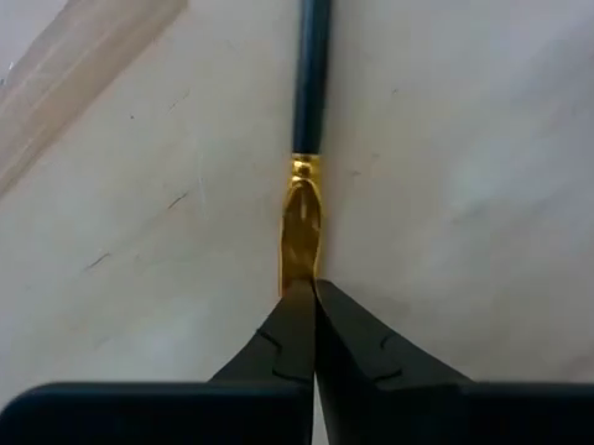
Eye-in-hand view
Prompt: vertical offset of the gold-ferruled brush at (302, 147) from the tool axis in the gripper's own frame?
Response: 4.0 cm up

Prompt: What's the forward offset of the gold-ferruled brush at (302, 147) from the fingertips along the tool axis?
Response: 0.5 cm

